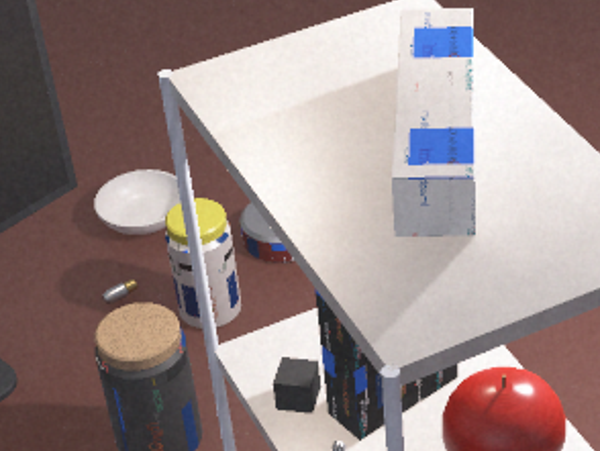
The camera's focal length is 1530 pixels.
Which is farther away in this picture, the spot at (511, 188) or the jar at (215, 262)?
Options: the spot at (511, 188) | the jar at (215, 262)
the jar at (215, 262)
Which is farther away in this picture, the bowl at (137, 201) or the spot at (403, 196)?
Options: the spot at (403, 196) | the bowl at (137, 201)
the bowl at (137, 201)
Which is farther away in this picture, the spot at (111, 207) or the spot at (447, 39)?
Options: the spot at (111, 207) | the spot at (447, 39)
the spot at (111, 207)
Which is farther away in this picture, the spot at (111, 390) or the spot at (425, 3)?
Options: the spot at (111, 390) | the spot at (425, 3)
the spot at (111, 390)
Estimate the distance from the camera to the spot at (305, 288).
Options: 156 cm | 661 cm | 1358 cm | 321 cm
156 cm
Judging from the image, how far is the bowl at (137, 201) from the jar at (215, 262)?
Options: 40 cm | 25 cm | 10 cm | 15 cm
25 cm
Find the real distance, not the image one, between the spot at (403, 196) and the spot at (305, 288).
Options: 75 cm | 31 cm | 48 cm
75 cm
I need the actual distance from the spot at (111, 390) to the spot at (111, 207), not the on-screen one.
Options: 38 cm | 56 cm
38 cm
